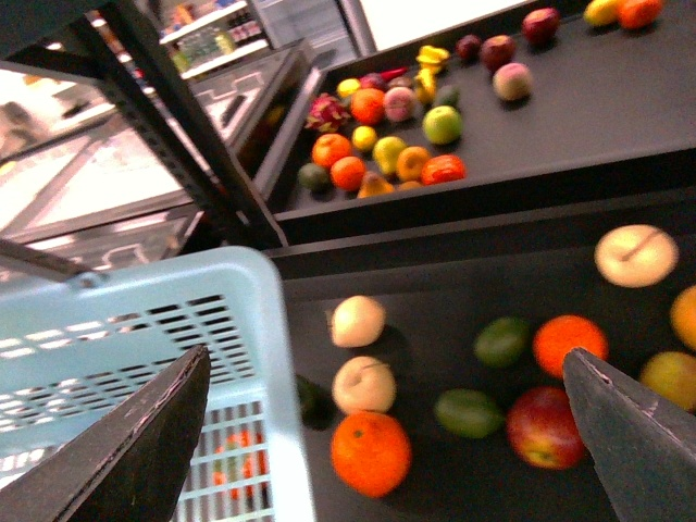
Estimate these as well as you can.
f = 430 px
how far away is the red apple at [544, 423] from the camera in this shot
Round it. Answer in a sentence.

The red apple at [544, 423] appears at a camera distance of 45 cm.

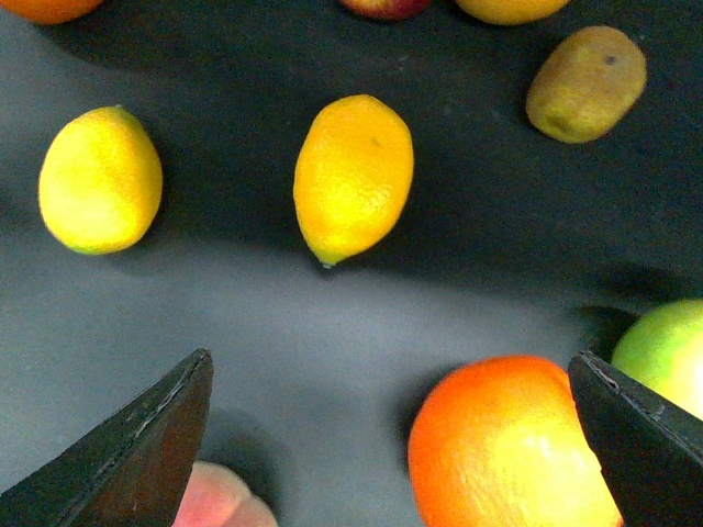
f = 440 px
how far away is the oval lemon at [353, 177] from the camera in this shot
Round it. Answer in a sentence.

The oval lemon at [353, 177] appears at a camera distance of 20 cm.

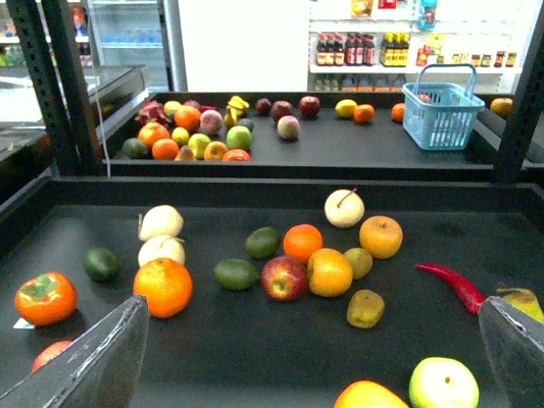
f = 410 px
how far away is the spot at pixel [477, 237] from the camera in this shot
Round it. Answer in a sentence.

The spot at pixel [477, 237] appears at a camera distance of 88 cm.

